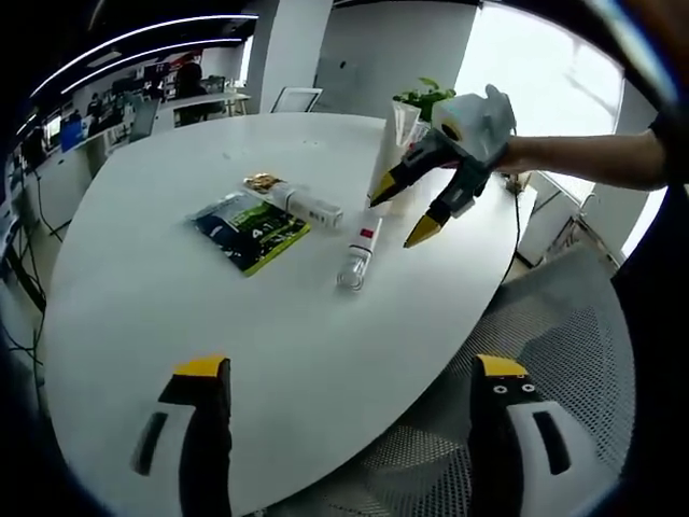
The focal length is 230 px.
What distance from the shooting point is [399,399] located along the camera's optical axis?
0.564ft

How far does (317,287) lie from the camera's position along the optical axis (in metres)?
0.247

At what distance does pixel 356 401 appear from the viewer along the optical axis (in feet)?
0.545

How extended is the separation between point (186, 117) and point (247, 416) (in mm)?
3658

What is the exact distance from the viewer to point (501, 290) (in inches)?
12.63

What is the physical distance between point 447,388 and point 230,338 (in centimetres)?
21.8

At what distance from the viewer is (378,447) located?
142mm

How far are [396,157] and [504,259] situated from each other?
11.53 inches

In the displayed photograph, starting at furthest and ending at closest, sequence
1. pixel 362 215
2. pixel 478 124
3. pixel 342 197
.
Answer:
pixel 342 197 > pixel 362 215 > pixel 478 124

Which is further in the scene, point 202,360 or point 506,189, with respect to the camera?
point 506,189

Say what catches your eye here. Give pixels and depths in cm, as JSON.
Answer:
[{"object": "potted plant", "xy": [429, 97], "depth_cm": 79.1}, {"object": "tall white tube", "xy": [388, 145], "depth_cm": 28.6}]

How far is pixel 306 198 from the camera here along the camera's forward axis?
0.321 m

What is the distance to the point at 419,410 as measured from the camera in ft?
0.559

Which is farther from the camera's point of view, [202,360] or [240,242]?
[240,242]

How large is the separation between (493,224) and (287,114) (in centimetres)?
104.0

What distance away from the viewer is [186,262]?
0.227m

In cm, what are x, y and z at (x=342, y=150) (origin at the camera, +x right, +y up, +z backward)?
(-1.9, 31.5, -61.6)

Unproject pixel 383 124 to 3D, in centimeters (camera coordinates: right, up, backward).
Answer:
(20.8, 80.2, -119.2)
